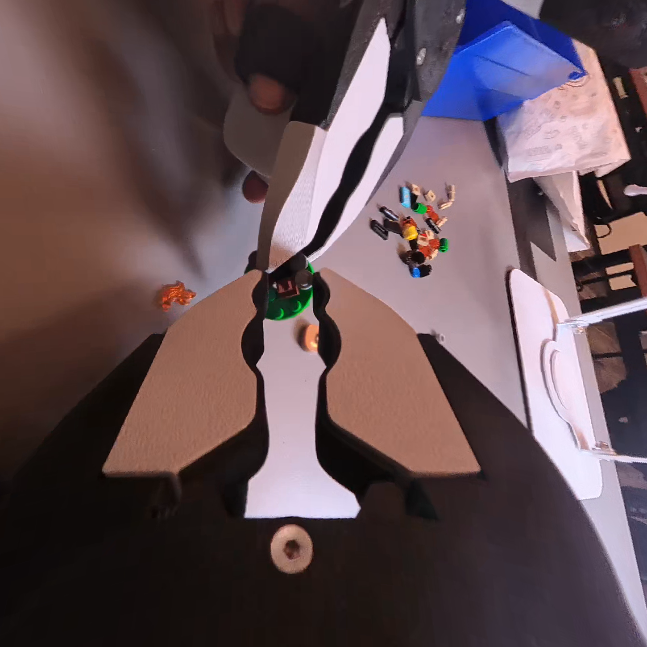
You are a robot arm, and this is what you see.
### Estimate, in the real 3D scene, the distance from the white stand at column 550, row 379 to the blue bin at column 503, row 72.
29.1 centimeters

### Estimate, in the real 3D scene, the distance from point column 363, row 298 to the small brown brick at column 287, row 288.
4.4 centimeters

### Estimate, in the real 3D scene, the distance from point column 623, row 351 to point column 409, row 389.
180.4 centimeters

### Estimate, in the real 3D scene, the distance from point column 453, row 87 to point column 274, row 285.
25.9 centimeters

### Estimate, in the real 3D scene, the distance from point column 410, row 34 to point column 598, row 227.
308.0 centimeters

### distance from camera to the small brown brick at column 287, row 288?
14.4 centimeters

